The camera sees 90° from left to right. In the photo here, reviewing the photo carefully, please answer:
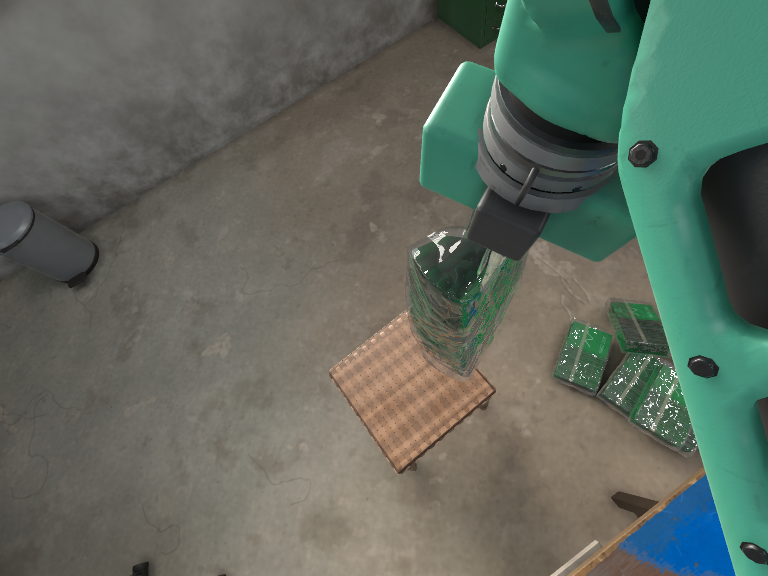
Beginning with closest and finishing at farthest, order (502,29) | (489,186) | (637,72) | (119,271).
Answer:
(637,72) < (502,29) < (489,186) < (119,271)

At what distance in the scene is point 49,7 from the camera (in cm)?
136.4

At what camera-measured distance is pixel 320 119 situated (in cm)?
210.0

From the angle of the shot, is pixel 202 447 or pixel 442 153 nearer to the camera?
pixel 442 153

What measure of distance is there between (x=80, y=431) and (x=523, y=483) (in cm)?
179.4

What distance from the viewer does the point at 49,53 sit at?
1455 mm

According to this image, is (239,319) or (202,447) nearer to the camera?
(202,447)

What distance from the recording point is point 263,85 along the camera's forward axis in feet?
6.586

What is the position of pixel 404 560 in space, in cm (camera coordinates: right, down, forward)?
(6.8, 90.3, 126.3)

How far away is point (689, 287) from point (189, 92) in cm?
222.3

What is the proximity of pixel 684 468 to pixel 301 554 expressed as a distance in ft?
4.290

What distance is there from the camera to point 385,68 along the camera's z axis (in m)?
2.174

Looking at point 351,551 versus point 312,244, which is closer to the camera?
point 351,551

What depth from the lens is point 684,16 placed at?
2.84 inches

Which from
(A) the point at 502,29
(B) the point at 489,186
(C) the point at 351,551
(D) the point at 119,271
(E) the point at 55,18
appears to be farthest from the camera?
(D) the point at 119,271

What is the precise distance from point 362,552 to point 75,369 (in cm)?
150.3

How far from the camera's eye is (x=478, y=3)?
6.310 feet

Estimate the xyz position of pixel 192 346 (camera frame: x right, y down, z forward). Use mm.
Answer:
(-849, 259, 1690)

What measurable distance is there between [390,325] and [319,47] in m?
1.681

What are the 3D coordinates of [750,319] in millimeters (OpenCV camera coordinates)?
(88, 8, 92)

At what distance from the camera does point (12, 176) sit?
1.690 m

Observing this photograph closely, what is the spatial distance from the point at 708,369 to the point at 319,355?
5.094 feet

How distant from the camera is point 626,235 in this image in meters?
0.175
